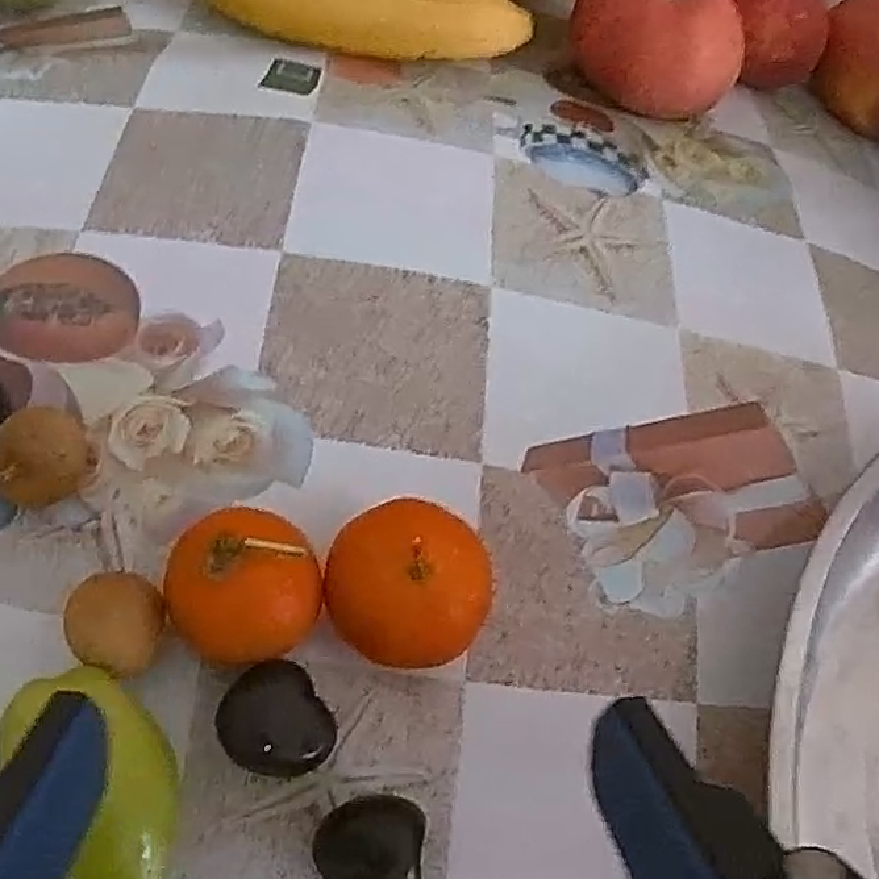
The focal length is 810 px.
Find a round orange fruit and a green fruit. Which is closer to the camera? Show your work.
Round orange fruit: pixel (411, 583), depth ≈ 17.6 cm
Green fruit: pixel (119, 869), depth ≈ 14.8 cm
Depths: 14.8 < 17.6
Closer to the camera: green fruit
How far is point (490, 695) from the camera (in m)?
0.20
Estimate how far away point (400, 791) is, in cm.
18.7
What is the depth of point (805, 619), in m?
0.18
